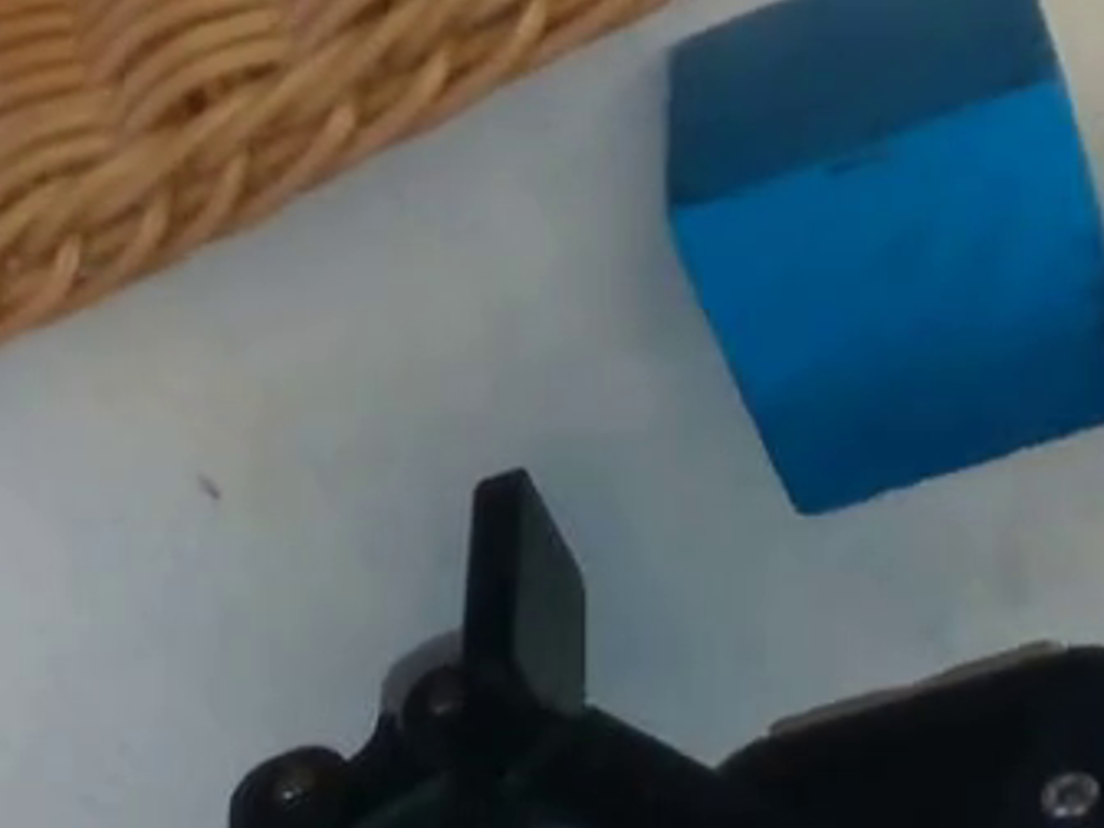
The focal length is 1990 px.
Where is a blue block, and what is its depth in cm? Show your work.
Position in the image: (885, 215)
Opposite edges: (697, 286), (1085, 161)
Apparent size = √((1085 − 697)² + (286 − 161)²) = 408 px
True size ≈ 4.7 cm
Distance = focal length × true size ÷ apparent size = 1990 × 4.7 ÷ 408 = 22.9 cm
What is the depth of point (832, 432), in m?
0.257
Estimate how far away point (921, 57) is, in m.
0.243
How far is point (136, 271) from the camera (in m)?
0.228
